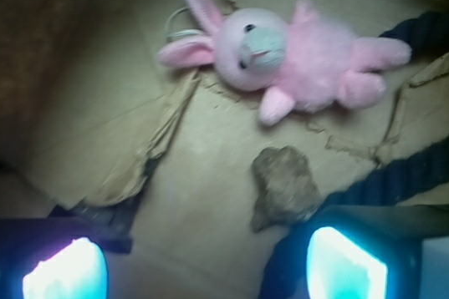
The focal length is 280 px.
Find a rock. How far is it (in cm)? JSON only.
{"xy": [289, 199], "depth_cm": 11.4}
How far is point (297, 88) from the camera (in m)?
0.120
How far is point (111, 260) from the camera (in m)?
0.148
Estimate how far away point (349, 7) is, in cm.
13.6
